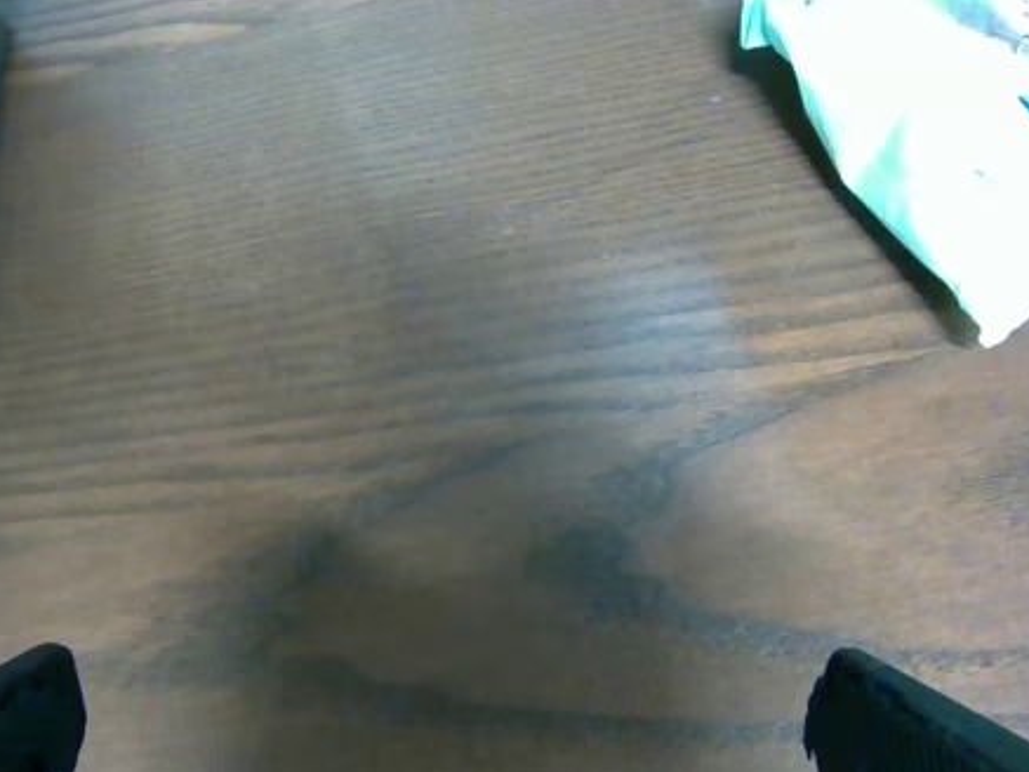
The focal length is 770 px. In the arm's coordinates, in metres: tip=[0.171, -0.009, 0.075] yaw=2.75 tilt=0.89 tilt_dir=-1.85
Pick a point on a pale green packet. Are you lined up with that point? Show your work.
Pale green packet: at (1006, 147)
Going straight down, the gripper lands at: (486, 723)
Offset right in the image: about 0.130 m
Offset up in the image: about 0.127 m
Image right, in the arm's axes = (cos(yaw), sin(yaw)) = (cos(2.75), sin(2.75)) = (-0.924, 0.382)
Image up, in the arm's axes = (-sin(yaw), cos(yaw)) = (-0.382, -0.924)
Move = offset right * image right + offset up * image up = 0.130 * (-0.924, 0.382) + 0.127 * (-0.382, -0.924) = (-0.169, -0.068) m
Goal = tip + move = (0.171, -0.009) + (-0.169, -0.068) = (0.002, -0.077) m
Distance to move = sqrt((-0.169)^2 + (-0.068)^2) = 0.182 m
Lined up (within 0.02 m)? 0.182 >= 0.02, so no
